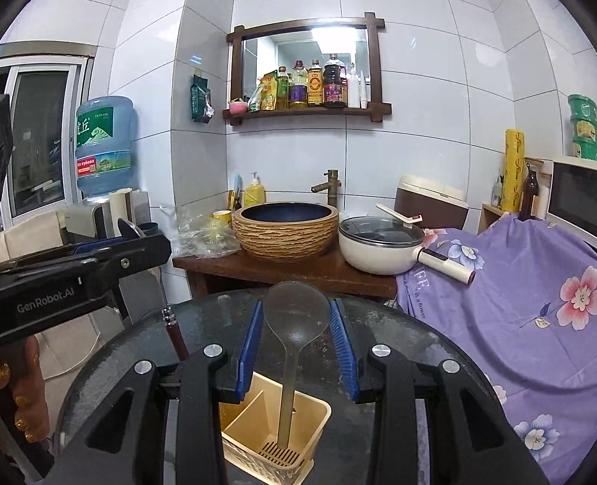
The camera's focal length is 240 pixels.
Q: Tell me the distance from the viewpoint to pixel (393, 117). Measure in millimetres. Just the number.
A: 888
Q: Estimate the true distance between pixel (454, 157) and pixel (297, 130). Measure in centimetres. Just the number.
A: 73.6
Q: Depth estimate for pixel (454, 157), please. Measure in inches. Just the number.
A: 34.1
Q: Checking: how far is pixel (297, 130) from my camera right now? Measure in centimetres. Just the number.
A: 101.2
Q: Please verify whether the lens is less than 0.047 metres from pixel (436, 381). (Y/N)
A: N
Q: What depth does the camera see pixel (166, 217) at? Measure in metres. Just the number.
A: 0.842
